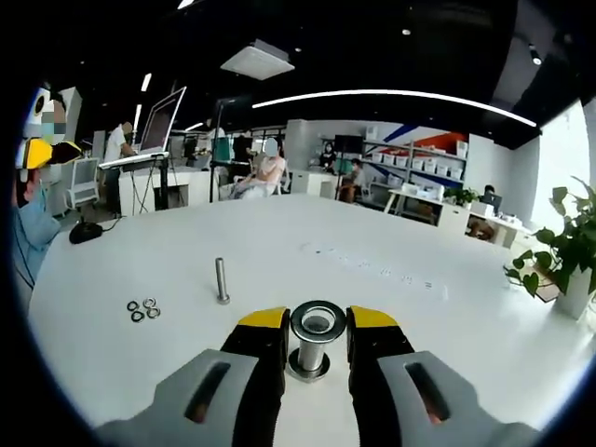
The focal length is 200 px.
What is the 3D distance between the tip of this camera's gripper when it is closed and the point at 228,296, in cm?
14.0

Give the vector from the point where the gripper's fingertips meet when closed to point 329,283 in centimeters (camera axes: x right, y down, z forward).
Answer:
(1.6, 3.9, 15.4)

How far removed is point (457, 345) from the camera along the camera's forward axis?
14.8cm

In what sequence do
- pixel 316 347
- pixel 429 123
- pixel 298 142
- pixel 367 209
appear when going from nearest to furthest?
pixel 316 347
pixel 367 209
pixel 429 123
pixel 298 142

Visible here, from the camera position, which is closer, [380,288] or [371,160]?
[380,288]

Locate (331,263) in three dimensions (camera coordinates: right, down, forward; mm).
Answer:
(37, 77, 345)

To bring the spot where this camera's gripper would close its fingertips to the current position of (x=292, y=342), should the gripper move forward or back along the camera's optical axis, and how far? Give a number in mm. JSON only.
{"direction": "forward", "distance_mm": 39}

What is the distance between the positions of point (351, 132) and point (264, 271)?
493.3 cm

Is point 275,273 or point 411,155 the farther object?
point 411,155

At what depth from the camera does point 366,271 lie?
32.7cm

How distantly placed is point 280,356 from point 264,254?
289 millimetres

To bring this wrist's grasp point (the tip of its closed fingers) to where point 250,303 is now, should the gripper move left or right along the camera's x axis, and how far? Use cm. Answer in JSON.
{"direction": "left", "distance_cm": 8.4}

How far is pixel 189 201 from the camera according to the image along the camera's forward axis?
1742 mm

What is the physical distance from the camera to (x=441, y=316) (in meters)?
0.206

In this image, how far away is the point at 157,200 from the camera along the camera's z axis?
1.482 m

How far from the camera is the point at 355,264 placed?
13.79 inches

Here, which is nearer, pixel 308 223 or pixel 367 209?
pixel 308 223

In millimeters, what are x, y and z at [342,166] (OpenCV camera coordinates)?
(665, -1137, 3985)

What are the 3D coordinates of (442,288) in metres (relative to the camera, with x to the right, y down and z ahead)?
(0.235, 0.121, 0.276)

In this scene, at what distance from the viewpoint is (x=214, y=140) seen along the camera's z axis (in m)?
1.582

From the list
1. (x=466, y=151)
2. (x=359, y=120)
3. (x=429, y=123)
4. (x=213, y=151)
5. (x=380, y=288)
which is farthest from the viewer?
(x=359, y=120)

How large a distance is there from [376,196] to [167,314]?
4.448 m

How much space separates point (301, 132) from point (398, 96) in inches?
105.53

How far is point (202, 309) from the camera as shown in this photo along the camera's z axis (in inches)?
7.27

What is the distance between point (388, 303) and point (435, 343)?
0.304 feet

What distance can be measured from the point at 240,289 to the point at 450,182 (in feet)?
14.350

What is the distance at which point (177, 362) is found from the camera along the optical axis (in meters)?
0.108
